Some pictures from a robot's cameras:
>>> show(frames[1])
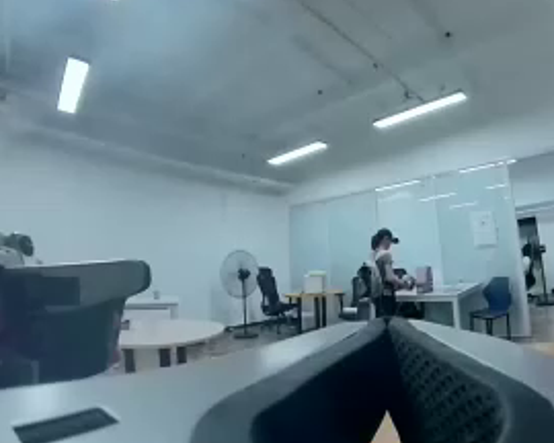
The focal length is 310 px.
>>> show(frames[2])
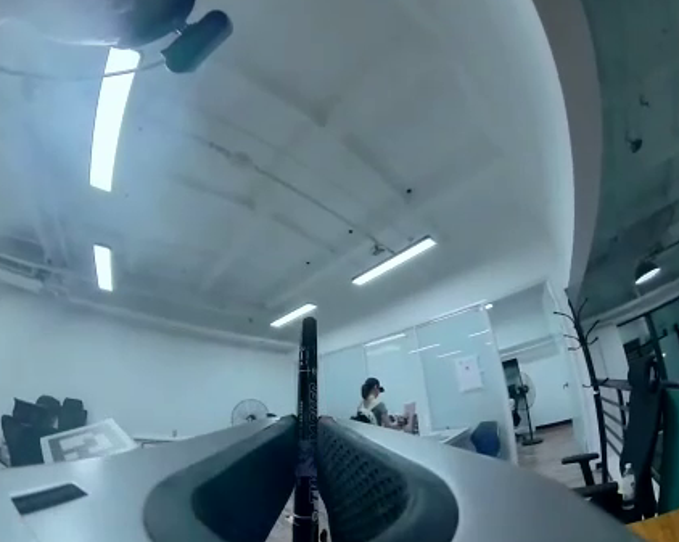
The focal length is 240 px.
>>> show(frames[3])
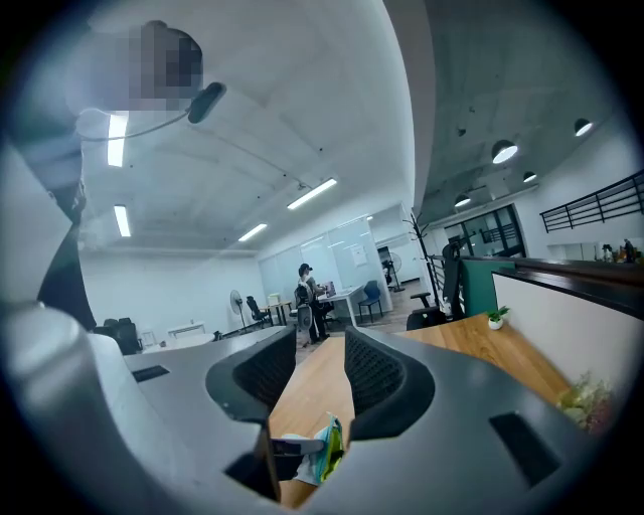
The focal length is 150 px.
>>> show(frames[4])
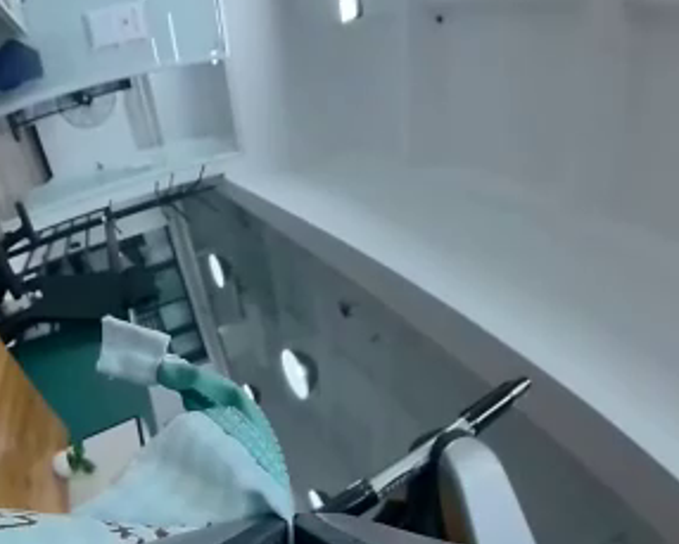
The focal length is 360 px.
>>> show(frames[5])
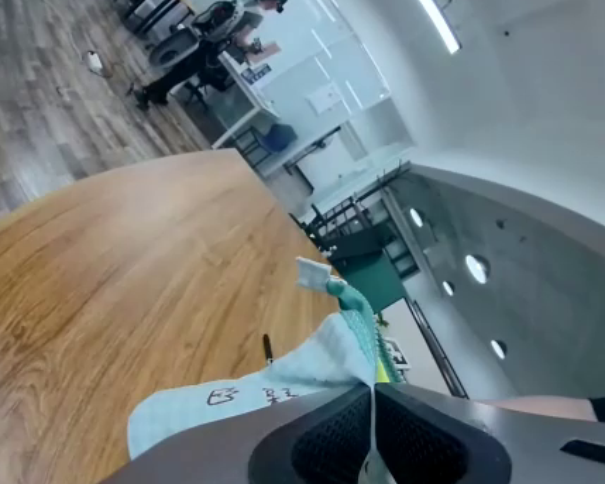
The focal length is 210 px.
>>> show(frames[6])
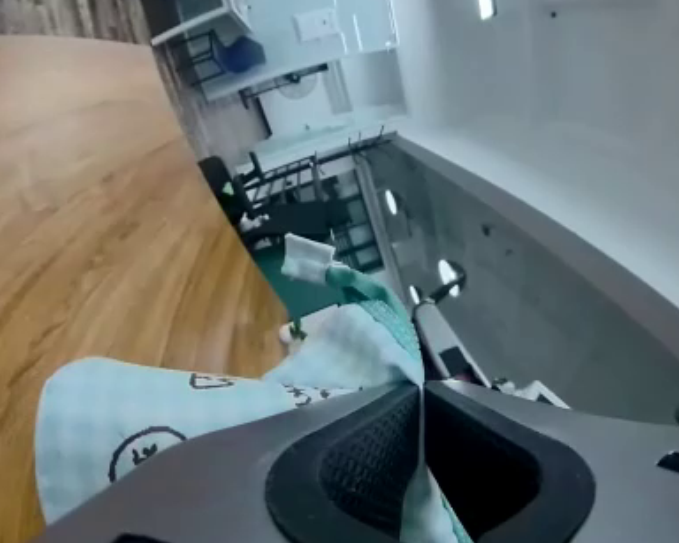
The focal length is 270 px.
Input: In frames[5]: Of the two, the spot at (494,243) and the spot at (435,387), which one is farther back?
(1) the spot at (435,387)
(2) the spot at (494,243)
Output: 2
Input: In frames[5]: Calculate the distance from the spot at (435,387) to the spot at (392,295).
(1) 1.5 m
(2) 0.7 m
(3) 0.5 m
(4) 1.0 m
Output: 2
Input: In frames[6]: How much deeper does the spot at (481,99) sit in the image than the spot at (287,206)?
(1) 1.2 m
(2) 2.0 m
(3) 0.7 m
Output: 1
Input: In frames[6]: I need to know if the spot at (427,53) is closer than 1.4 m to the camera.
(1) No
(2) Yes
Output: 1
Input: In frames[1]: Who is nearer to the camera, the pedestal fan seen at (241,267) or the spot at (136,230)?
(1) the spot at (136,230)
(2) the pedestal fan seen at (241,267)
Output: 1
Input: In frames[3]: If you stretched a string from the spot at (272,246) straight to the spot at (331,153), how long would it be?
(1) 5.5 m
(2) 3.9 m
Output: 2
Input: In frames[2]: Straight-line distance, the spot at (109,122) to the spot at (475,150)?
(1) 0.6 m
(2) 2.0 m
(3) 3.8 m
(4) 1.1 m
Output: 3
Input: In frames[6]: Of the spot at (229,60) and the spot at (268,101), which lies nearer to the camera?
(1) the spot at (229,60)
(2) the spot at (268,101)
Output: 1
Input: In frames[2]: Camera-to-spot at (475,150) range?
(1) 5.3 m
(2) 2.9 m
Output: 2
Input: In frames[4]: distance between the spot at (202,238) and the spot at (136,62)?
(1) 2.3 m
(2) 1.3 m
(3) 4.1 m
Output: 3
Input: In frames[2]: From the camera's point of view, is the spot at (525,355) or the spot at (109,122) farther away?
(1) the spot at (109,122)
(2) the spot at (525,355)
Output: 2
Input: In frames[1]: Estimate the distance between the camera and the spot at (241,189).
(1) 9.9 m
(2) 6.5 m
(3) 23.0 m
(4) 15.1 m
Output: 2
